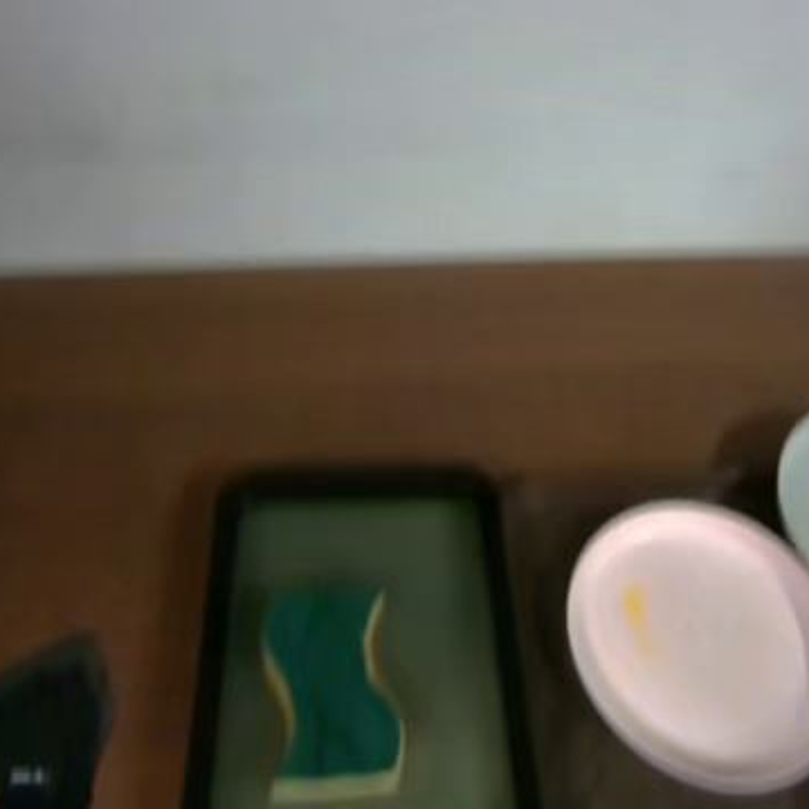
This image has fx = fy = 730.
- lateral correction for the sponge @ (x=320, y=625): left
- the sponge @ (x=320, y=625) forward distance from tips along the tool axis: 264 mm
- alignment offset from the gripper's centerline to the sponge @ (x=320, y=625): left 92 mm, then down 238 mm
